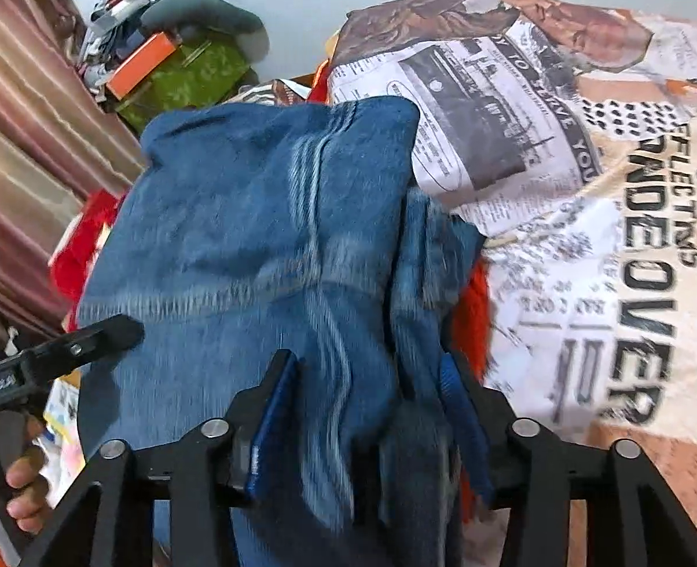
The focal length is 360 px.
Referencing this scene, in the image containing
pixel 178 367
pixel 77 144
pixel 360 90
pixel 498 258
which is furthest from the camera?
pixel 77 144

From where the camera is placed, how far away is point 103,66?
870 millimetres

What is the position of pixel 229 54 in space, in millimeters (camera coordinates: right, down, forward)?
(-477, -884, 1126)

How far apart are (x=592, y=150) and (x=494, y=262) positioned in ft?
0.472

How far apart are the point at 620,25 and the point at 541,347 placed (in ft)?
1.283

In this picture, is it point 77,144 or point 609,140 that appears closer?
point 609,140

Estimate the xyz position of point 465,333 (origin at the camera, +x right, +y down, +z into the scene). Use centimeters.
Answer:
(6.5, 2.8, 19.0)

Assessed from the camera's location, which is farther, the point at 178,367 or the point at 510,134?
the point at 510,134

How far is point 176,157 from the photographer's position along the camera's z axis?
0.176m

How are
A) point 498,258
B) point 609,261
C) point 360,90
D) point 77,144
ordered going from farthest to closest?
1. point 77,144
2. point 360,90
3. point 498,258
4. point 609,261

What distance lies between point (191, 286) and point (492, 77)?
0.287 metres

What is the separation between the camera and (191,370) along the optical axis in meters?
0.128

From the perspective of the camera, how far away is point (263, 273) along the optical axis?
0.137 meters

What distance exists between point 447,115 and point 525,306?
163mm

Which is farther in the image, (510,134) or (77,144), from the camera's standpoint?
(77,144)

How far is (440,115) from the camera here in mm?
257

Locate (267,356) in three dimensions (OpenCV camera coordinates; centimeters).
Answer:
(-2.9, 2.6, 12.2)

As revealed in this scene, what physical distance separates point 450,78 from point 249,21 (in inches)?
48.77

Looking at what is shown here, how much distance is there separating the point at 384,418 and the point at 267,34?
1.488 metres

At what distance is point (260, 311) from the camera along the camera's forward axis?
13.1 cm

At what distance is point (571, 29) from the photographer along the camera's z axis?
258 mm

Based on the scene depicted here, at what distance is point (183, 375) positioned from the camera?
128 mm

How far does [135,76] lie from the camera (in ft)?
2.900
